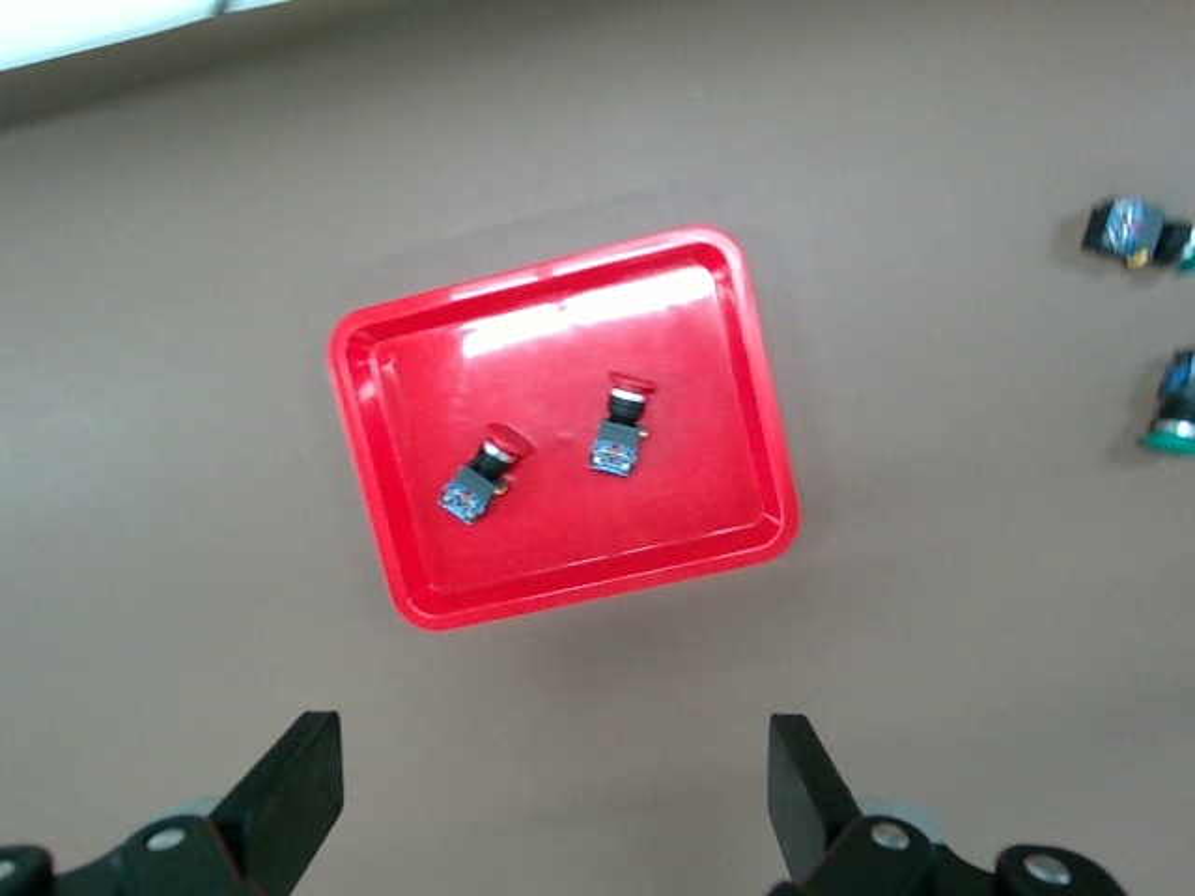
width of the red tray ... 13.0 inches
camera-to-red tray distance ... 23.0 inches
